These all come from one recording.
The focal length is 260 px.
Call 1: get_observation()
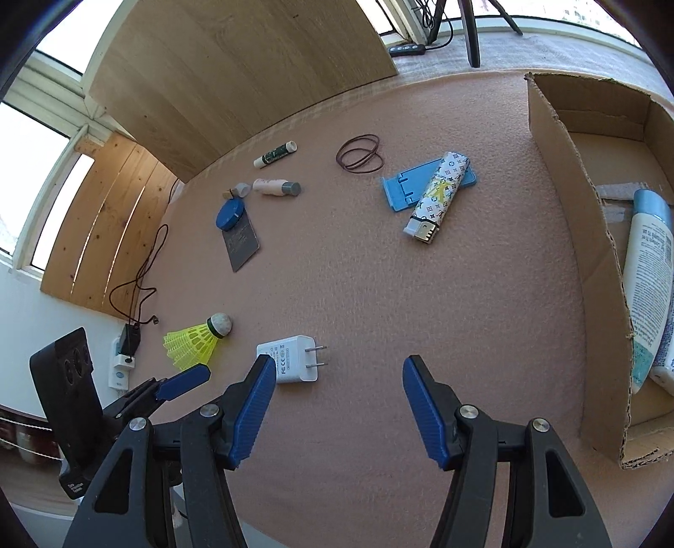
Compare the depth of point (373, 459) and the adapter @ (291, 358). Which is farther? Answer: the adapter @ (291, 358)
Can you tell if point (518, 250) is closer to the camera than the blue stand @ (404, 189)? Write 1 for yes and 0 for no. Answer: 1
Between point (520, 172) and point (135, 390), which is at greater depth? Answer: point (135, 390)
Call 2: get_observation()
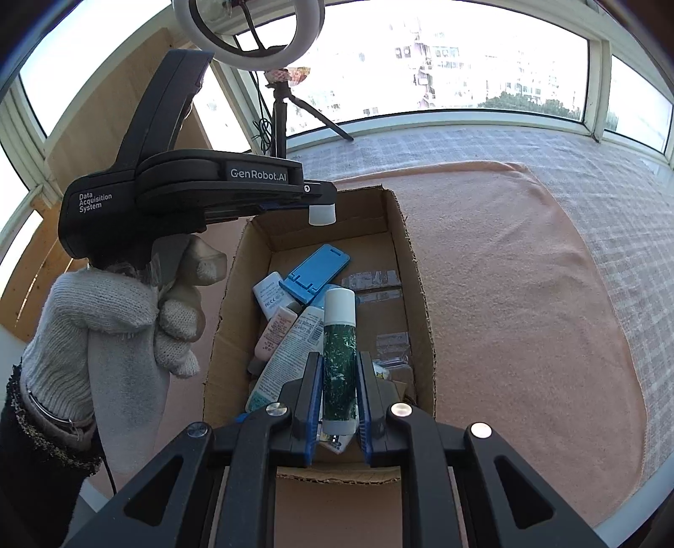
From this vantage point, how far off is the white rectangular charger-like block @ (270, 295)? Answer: approx. 25.9 cm
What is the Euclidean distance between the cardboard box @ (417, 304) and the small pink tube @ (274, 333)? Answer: approx. 12.7 cm
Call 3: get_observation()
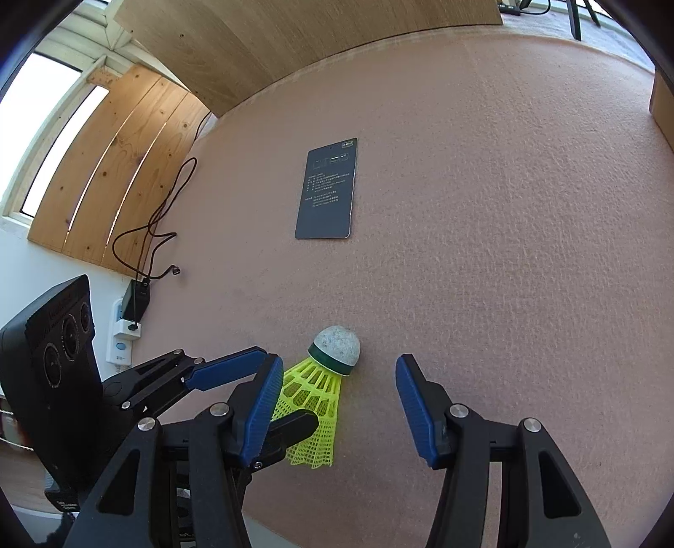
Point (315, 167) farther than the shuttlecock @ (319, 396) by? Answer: approx. 6.8 cm
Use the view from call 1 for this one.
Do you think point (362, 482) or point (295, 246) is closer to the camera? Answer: point (362, 482)
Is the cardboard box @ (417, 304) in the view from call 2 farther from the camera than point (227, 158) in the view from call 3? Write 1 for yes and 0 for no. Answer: 0
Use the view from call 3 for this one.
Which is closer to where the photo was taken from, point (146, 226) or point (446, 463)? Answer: point (446, 463)
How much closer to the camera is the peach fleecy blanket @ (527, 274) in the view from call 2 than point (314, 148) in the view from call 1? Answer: 6.5 cm
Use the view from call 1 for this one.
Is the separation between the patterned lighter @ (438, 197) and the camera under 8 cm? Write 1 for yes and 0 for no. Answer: 0
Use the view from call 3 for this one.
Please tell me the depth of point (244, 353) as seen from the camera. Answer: approx. 17.0 cm
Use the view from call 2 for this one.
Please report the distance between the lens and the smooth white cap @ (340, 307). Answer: approx. 12.4 cm
